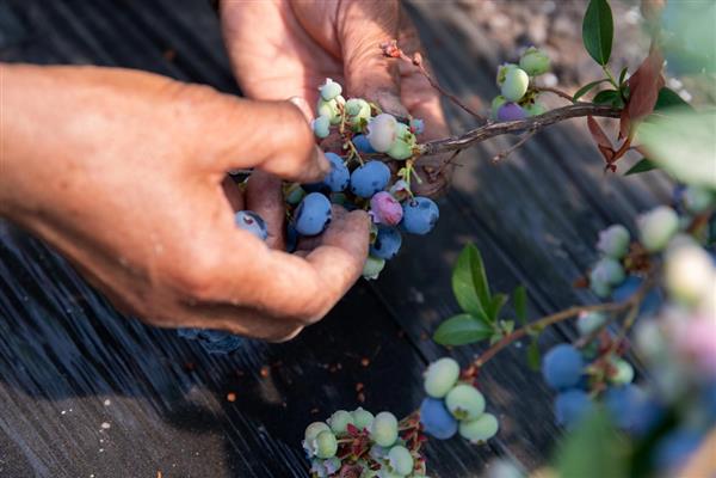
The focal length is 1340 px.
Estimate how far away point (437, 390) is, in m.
0.420
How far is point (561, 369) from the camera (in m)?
0.387
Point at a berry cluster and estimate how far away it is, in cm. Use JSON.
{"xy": [365, 175], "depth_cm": 48.0}
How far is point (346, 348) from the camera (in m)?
0.601
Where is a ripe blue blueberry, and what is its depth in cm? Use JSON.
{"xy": [313, 214], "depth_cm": 47.1}
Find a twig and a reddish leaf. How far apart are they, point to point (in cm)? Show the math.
Twig: pixel (517, 127), depth ≈ 49.7 cm
Reddish leaf: pixel (646, 85), depth ≈ 48.0 cm
Gap in the image plane ≈ 4.6 cm
Depth gap = 49.7 − 48.0 = 1.7 cm
Straight-line distance = √(gap in the image plane² + depth gap²) = √(4.6² + 1.7²) = 4.9 cm
